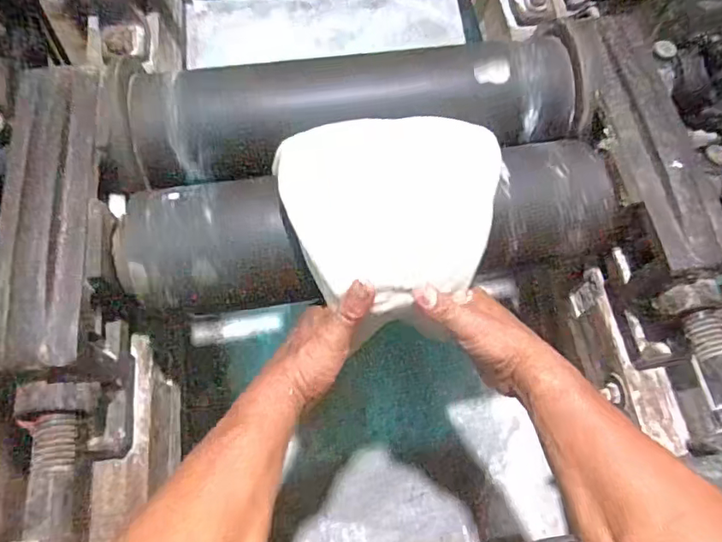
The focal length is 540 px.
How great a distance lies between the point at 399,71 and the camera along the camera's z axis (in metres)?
0.516

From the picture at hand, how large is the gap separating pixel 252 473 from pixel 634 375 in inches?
14.39

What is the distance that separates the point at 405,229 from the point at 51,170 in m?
0.290

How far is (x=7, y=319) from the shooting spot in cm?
40.5

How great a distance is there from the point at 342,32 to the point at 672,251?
0.704 m

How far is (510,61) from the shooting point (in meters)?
0.500

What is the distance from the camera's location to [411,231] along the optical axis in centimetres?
43.6

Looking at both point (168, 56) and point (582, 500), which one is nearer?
point (582, 500)

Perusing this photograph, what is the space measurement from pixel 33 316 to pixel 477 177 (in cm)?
34.9

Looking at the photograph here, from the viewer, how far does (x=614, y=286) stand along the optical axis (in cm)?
53.0

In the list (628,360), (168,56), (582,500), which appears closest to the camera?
(582,500)

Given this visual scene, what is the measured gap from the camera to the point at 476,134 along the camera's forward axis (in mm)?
453

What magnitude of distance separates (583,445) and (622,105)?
311 mm

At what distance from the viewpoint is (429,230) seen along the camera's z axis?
438mm

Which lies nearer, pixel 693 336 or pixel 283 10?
pixel 693 336

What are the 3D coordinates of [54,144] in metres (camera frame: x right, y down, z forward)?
(-0.254, -0.105, 0.461)

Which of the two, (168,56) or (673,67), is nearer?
(673,67)

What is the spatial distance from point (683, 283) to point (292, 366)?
0.330 metres

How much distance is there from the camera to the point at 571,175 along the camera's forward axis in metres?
0.454

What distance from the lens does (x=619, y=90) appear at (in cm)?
49.7

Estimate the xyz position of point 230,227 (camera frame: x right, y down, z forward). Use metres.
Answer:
(-0.104, -0.035, 0.442)

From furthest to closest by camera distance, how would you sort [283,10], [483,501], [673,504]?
1. [283,10]
2. [483,501]
3. [673,504]

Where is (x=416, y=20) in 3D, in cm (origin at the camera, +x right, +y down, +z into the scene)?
(9.8, -44.0, 94.0)
